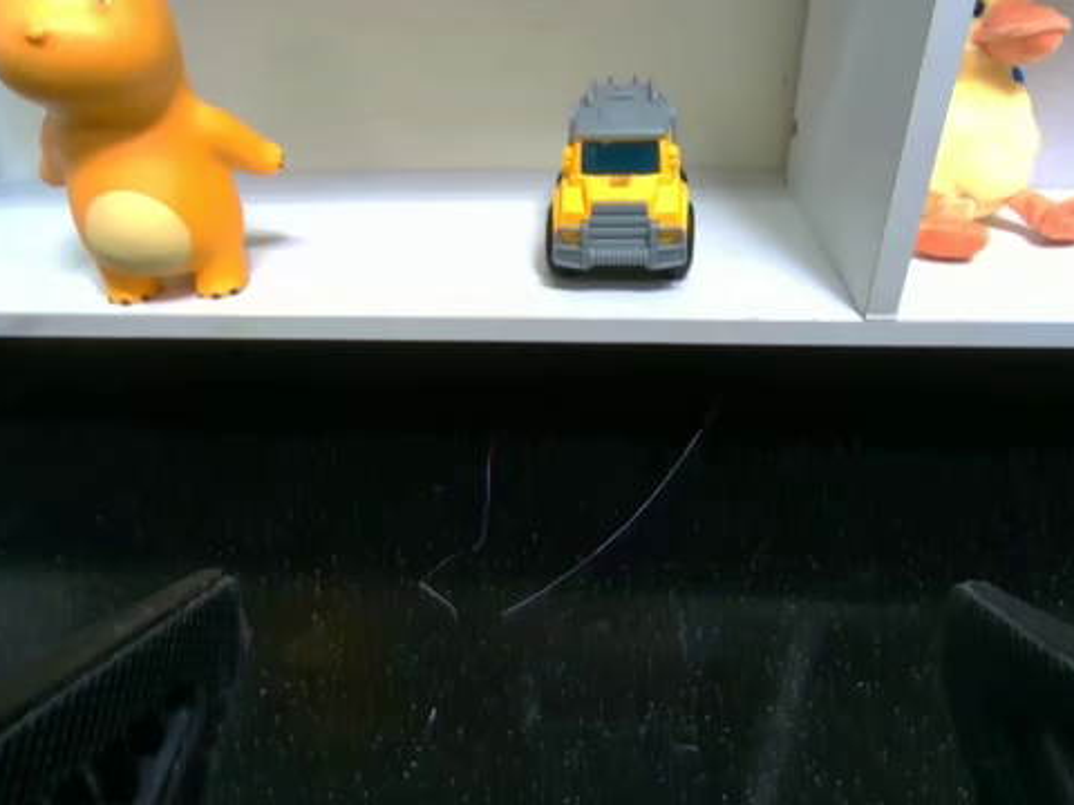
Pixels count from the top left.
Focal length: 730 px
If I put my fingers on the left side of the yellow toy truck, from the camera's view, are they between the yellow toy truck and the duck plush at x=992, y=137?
No
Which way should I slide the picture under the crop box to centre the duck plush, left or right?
Left
